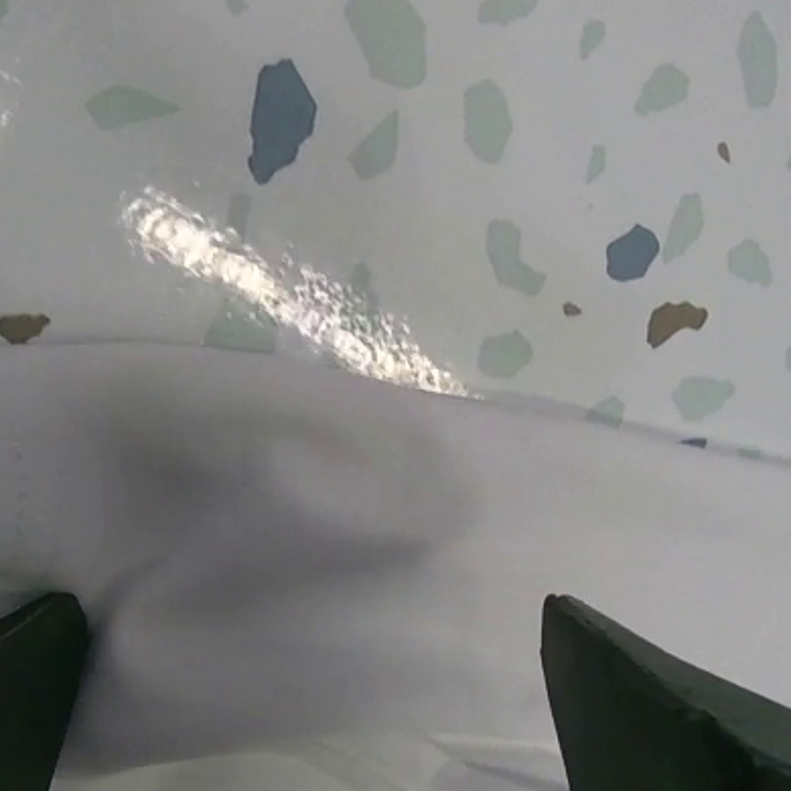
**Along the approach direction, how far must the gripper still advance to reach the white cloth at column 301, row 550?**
about 17 mm

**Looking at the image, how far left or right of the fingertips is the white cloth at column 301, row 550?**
2 mm left

